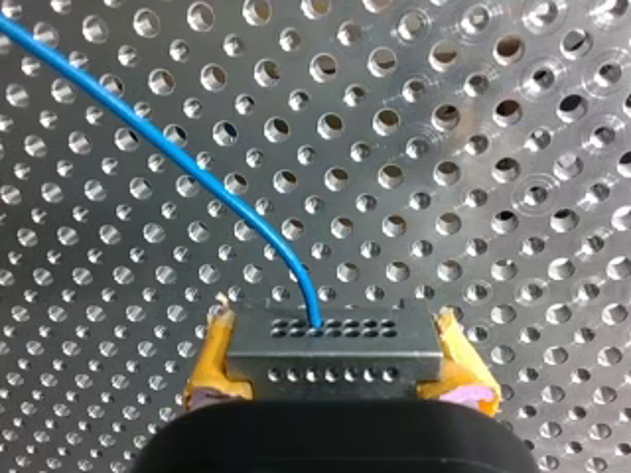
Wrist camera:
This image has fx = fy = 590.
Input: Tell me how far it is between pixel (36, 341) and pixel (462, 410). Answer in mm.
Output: Estimated: 267 mm.
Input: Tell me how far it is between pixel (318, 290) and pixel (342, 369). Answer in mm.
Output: Estimated: 133 mm.
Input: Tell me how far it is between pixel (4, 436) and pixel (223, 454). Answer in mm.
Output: Estimated: 312 mm.
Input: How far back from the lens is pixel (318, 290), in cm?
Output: The depth is 24.6 cm.
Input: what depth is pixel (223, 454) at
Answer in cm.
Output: Looks like 7.7 cm.
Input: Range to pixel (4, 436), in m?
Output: The depth is 0.331 m.
